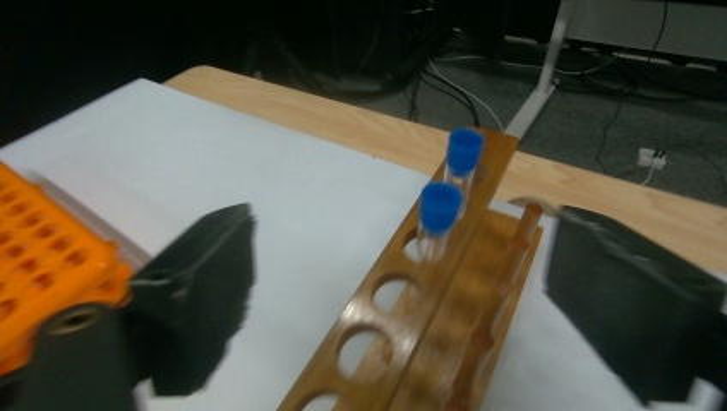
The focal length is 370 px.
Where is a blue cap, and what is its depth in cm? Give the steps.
Pixel: (434, 223)
Edges: (420, 208), (458, 208)
Size in pixels = 458 - 420 = 38 px
Real size ~ 1.5 cm
Depth = focal length * real size / size in pixels = 370 * 1.5 / 38 = 14.6 cm
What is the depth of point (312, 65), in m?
1.55
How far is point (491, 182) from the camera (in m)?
0.21
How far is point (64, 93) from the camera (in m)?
0.96
